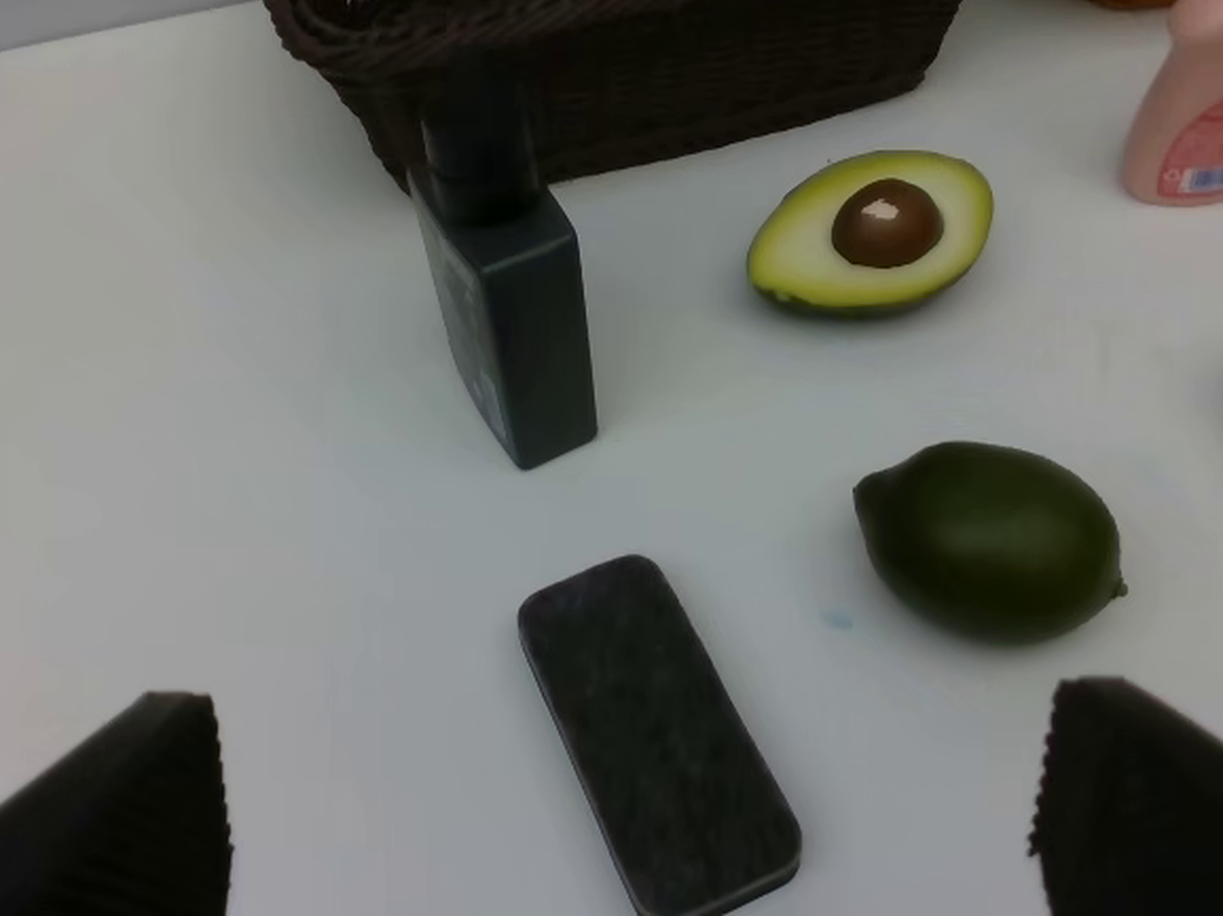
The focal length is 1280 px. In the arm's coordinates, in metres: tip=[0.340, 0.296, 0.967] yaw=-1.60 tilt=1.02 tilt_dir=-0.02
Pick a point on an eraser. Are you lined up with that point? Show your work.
Eraser: pixel (656, 733)
Spot straight below the gripper: below the image
Error right in the image ≈ 0.014 m
Error up in the image ≈ 0.097 m
Image right, in the arm's axes = (cos(yaw), sin(yaw)) = (cos(-1.60), sin(-1.60)) = (-0.029, -1.000)
Image up, in the arm's axes = (-sin(yaw), cos(yaw)) = (1.000, -0.029)
Move = error right × image right + error up × image up = 0.014 × (-0.029, -1.000) + 0.097 × (1.000, -0.029) = (0.097, -0.017) m
Target = tip + move = (0.340, 0.296) + (0.097, -0.017) = (0.437, 0.279) m
Distance to move = √(0.097² + (-0.017)²) = 0.098 m
Lined up (within 0.02 m)? 0.098 ≥ 0.02, so no
